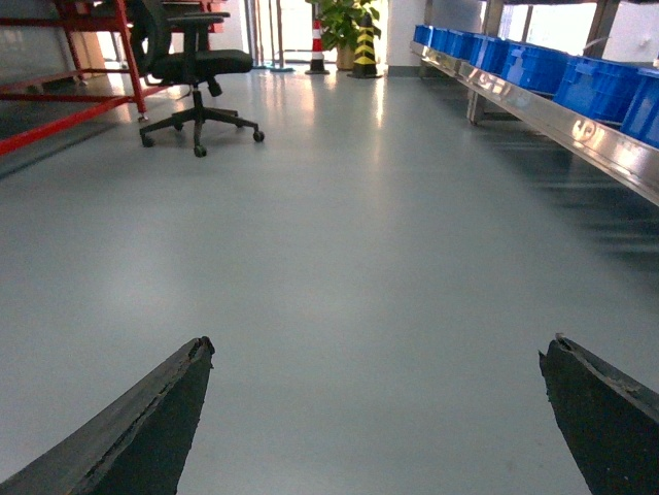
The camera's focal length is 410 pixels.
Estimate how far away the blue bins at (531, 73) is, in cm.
162.2
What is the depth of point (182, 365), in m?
0.09
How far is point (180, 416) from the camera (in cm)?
8.7
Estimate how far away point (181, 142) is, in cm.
229.6
